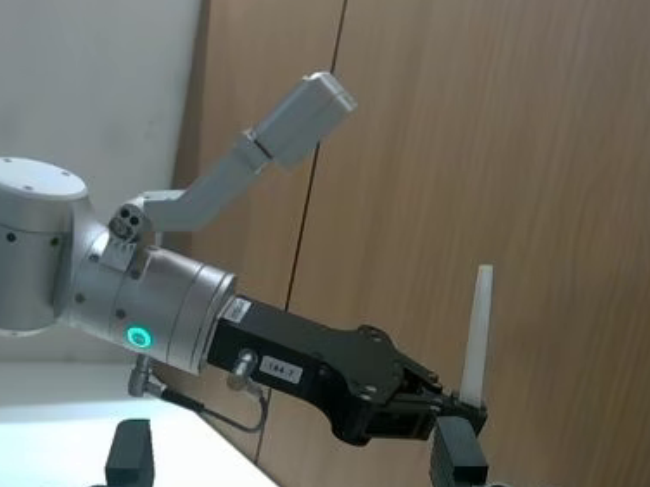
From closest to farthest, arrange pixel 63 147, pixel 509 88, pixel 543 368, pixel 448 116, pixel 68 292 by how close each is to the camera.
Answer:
pixel 68 292
pixel 543 368
pixel 509 88
pixel 448 116
pixel 63 147

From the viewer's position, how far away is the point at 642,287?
463 mm

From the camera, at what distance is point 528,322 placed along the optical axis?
1.731 feet

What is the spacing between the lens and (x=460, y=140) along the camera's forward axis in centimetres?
59.8

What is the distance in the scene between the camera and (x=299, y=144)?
313 mm

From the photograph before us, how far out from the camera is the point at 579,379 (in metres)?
0.489

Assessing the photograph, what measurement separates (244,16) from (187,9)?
0.133 meters

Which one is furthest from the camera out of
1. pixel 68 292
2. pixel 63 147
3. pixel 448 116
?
pixel 63 147

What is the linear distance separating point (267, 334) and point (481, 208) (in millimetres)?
289

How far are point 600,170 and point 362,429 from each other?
0.926 ft

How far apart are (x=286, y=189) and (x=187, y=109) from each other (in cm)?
30.0

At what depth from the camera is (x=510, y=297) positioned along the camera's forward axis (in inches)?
21.29

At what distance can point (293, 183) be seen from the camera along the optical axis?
2.566ft

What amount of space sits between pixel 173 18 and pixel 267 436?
599 mm

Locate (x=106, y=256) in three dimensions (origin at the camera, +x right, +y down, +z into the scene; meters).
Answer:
(-0.111, 0.007, 0.337)

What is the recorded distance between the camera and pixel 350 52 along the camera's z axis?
0.725 metres

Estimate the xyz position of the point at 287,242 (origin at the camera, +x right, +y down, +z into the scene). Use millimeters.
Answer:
(-44, 0, 782)

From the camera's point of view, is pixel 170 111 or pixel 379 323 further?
pixel 170 111

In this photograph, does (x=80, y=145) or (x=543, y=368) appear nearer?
(x=543, y=368)

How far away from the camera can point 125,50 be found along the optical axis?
941mm

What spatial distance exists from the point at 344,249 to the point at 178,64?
1.498 ft

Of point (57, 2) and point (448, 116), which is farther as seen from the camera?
point (57, 2)

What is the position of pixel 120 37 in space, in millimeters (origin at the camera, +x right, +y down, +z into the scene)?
(-284, -286, 932)
